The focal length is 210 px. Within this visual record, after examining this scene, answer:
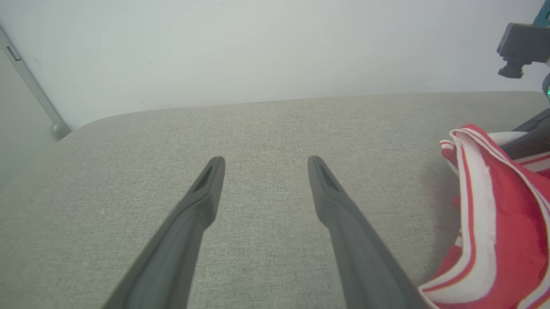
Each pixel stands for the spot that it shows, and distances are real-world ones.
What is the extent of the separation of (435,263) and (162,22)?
0.638 m

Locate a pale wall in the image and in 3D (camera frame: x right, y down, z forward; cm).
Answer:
[257,51], at (-4.1, -24.7, 53.2)

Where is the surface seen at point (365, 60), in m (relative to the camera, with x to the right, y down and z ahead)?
(0.247, -0.238, 0.559)

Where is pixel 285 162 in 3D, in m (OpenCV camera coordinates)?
(0.014, 0.016, 0.255)

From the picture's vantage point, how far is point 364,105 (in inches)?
15.01

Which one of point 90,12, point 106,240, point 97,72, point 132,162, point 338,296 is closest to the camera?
point 338,296

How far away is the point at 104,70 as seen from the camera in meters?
0.541

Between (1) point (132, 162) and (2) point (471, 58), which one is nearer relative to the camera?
(1) point (132, 162)

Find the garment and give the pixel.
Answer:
(494, 214)

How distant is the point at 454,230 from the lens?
180 millimetres

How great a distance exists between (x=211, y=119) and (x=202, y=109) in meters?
0.060

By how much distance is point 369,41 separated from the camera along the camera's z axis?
0.533 m

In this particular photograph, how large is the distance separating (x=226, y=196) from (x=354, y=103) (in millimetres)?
297

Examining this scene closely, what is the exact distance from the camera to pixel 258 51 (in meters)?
0.532

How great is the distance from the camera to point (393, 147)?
269 millimetres

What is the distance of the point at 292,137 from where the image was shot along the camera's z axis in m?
0.296

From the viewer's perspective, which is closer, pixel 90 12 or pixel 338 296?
pixel 338 296

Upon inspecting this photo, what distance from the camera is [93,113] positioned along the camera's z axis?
0.612m

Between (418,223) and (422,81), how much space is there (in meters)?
0.579
